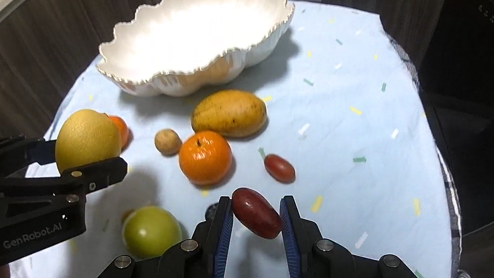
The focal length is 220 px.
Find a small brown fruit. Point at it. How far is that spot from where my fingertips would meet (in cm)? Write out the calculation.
Where the fingertips would meet: at (258, 206), depth: about 12.9 cm
Small brown fruit: at (168, 142), depth: about 20.7 cm
Forward = object depth - fingertip depth = 20.7 - 12.9 = 7.8 cm
Right of the fingertips: about -8.7 cm
Down from the fingertips: about -3.9 cm
Total distance = sqrt(forward^2 + right^2 + down^2) = sqrt(7.8^2 + (-8.7)^2 + (-3.9)^2) = 12.3 cm
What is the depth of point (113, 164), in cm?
13.0
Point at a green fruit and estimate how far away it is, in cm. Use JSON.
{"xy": [151, 232], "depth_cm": 13.6}
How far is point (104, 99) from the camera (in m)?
0.280
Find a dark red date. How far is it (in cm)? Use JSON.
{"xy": [256, 213], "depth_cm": 11.1}
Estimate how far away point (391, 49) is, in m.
0.270
